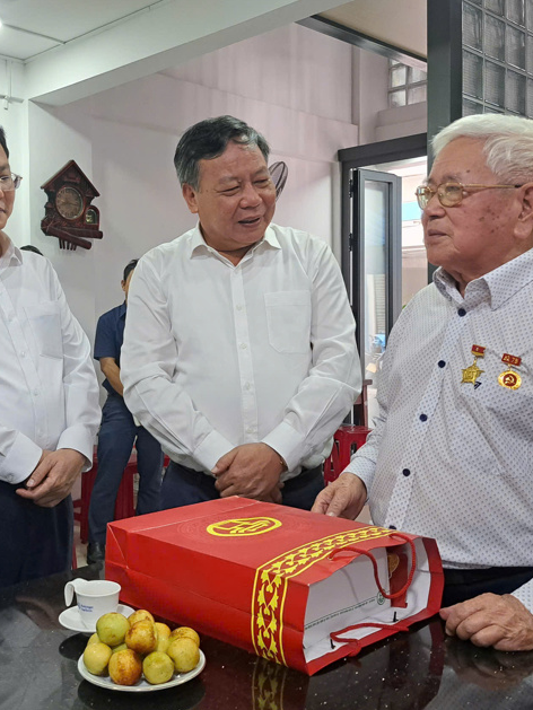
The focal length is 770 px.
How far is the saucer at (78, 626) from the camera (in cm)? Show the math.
Edge pixels: (57, 617), (132, 613)
Real size ≈ 11.2 cm
Size in pixels = √((132 − 57)² + (617 − 613)²) = 75 px
Distance from the camera = focal length × real size / size in pixels = 770 × 11.2 / 75 = 115.0 cm
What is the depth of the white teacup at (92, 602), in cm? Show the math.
Edge pixels: (64, 600), (119, 600)
Real size ≈ 8.1 cm
Size in pixels = 119 − 64 = 55 px
Distance from the camera = focal length × real size / size in pixels = 770 × 8.1 / 55 = 113.4 cm
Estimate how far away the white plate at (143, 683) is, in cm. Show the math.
Edge pixels: (77, 671), (206, 663)
Real size ≈ 16.2 cm
Size in pixels = √((206 − 77)² + (671 − 663)²) = 129 px
Distance from the camera = focal length × real size / size in pixels = 770 × 16.2 / 129 = 96.7 cm
